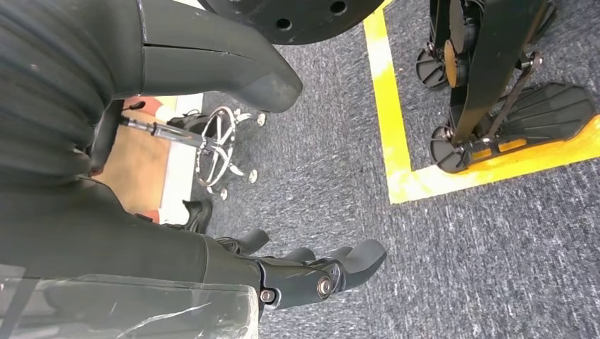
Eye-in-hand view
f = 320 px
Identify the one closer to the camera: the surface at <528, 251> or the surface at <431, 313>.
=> The surface at <528, 251>.
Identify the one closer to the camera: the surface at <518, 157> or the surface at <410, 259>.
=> The surface at <518, 157>.
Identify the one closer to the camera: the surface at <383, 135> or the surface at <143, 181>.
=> The surface at <383, 135>.
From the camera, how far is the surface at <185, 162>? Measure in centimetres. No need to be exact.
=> 125 centimetres.
